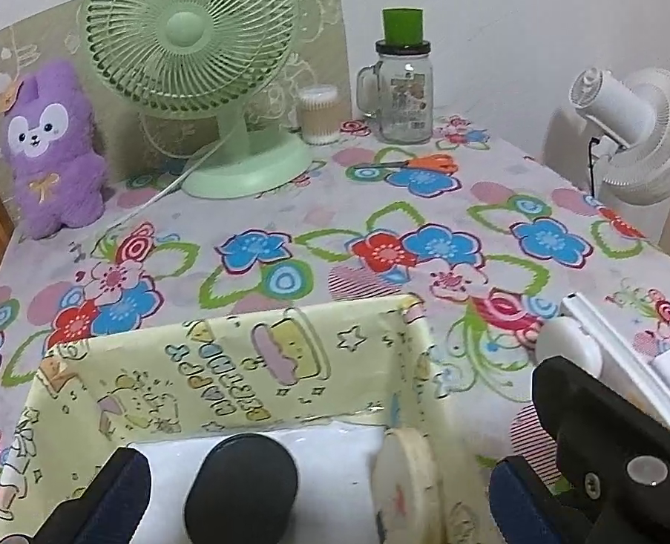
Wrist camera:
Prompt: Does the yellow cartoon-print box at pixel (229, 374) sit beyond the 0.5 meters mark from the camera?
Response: No.

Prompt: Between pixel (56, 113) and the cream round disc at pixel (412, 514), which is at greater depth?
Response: Pixel (56, 113).

